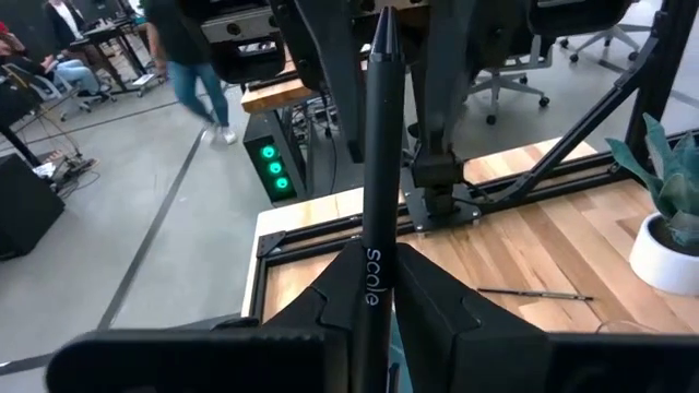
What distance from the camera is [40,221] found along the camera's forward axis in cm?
296.2

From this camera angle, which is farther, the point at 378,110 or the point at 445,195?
the point at 445,195

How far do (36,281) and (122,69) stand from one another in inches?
173.64

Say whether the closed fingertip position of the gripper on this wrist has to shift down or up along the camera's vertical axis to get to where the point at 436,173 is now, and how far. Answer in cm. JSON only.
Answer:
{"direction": "up", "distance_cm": 6.6}

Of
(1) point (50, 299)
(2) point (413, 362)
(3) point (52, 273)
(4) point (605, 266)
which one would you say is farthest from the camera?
(3) point (52, 273)

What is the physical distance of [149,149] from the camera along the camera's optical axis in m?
3.870

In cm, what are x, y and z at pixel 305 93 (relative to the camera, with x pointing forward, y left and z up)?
(158.5, 21.0, 47.7)

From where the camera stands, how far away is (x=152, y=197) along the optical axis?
3.018 metres

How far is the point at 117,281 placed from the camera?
7.403ft

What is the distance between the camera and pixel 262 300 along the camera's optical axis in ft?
2.145

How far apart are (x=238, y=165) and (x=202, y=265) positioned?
1.162 m

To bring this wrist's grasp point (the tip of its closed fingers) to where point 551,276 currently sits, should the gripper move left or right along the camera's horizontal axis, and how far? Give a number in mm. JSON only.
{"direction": "right", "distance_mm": 303}

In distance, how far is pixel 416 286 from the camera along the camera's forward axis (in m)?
0.081

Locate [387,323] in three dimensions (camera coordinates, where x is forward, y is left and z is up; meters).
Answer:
(0.100, -0.010, -0.035)

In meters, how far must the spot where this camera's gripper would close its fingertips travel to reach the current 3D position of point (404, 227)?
0.597

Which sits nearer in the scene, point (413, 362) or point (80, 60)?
point (413, 362)

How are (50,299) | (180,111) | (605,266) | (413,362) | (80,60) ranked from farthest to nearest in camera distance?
(80,60), (180,111), (50,299), (605,266), (413,362)

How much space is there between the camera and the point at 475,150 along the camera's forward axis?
232.1 cm

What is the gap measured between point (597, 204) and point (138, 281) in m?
2.433

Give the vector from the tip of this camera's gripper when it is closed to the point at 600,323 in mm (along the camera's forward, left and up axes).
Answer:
(370, -330, -151)

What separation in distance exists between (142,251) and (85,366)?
281.2 centimetres

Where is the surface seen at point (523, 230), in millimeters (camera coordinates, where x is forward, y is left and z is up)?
(637, -310, -56)

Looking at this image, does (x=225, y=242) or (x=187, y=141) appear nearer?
(x=225, y=242)

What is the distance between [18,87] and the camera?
11.687 ft

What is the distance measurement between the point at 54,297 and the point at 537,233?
2.878 metres

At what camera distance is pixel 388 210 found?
0.095 meters

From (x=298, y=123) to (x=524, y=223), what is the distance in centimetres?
227.2
